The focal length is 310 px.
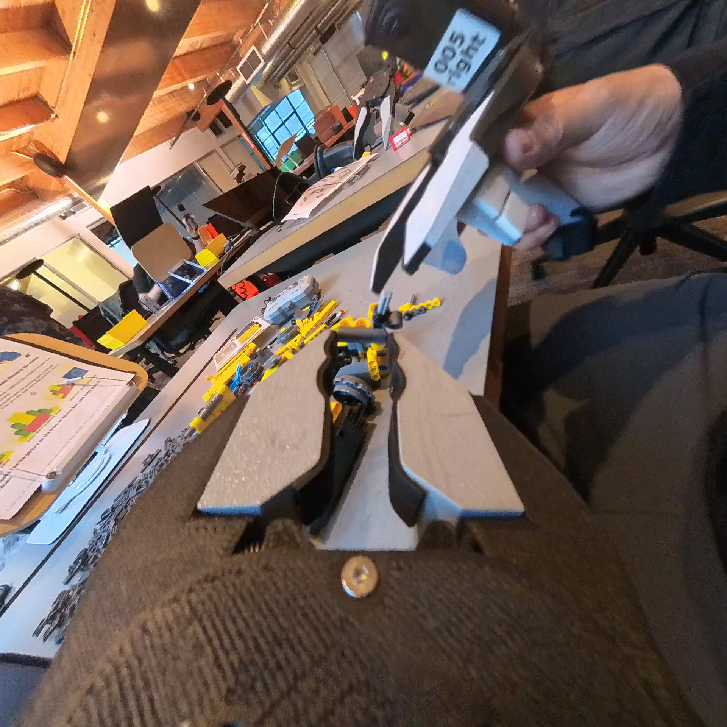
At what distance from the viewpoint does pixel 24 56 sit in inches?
134.46

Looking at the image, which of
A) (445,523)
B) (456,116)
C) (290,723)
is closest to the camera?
(290,723)

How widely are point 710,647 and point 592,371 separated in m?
0.180

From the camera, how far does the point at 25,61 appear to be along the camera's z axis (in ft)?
11.220

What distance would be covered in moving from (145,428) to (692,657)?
28.43 inches

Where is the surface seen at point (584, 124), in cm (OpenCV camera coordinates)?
(11.8, -12.8, 16.3)

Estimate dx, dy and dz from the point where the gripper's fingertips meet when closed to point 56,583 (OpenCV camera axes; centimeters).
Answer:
(-36.9, 27.9, 21.4)

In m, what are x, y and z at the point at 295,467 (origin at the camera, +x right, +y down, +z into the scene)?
(-0.016, 0.025, 0.072)

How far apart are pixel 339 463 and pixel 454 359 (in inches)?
4.68

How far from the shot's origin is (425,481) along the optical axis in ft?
0.226

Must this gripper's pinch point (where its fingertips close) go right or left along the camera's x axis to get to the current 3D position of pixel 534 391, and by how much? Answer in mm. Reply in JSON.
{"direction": "right", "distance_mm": 168}

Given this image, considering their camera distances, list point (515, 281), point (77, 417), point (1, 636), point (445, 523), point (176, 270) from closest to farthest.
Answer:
point (445, 523)
point (1, 636)
point (77, 417)
point (515, 281)
point (176, 270)

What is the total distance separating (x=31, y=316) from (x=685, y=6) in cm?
387.5

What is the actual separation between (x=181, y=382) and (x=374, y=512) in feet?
2.033

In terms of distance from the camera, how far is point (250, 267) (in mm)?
765

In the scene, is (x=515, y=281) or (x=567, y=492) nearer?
(x=567, y=492)

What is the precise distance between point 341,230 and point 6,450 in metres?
0.636

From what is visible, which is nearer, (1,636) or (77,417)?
(1,636)

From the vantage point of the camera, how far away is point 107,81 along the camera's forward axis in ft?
12.989

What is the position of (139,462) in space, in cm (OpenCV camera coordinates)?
(-35.5, 15.7, 48.3)

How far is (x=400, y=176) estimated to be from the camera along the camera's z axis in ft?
1.611

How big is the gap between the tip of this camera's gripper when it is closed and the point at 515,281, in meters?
1.368

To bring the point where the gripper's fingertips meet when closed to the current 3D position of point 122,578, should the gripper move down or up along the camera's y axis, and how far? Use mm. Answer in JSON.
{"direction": "down", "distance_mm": 52}

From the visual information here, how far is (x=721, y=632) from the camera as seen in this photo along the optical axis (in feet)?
0.489

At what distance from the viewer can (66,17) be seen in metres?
3.463

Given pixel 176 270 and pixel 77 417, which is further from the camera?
pixel 176 270

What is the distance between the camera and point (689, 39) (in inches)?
20.30
